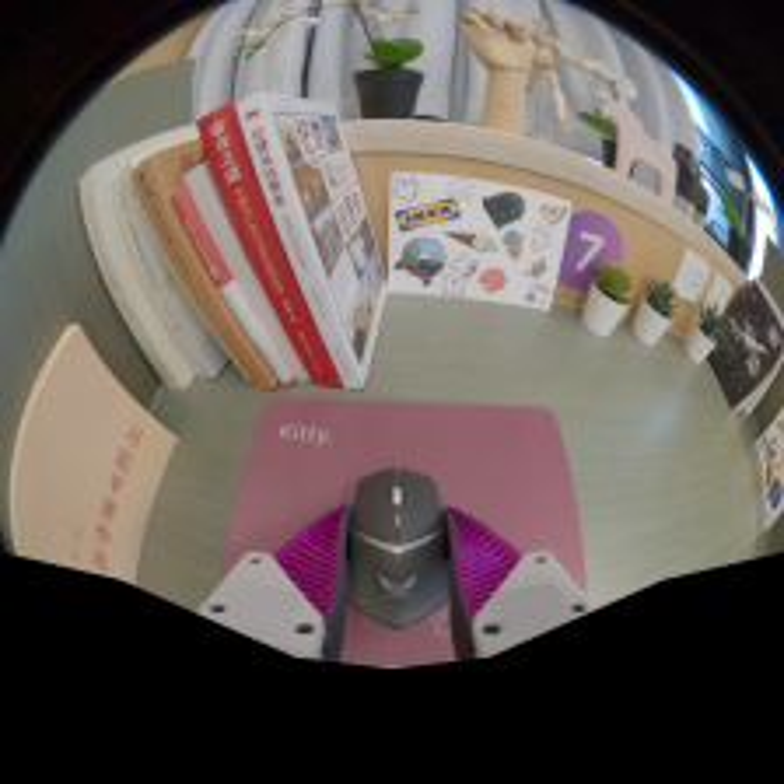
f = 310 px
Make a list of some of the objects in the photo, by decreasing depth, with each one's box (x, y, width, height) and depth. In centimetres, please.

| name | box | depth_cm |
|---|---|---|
| white sticker sheet | [388, 172, 182, 140] | 31.1 |
| small white potted plant | [581, 262, 53, 74] | 29.6 |
| purple round sticker | [560, 210, 63, 80] | 28.5 |
| pink mouse pad | [224, 399, 360, 269] | 22.1 |
| red and white book | [172, 186, 126, 199] | 17.5 |
| red and white book | [238, 91, 150, 297] | 15.5 |
| red and white book | [186, 161, 122, 221] | 13.0 |
| red and white book | [196, 102, 147, 283] | 12.0 |

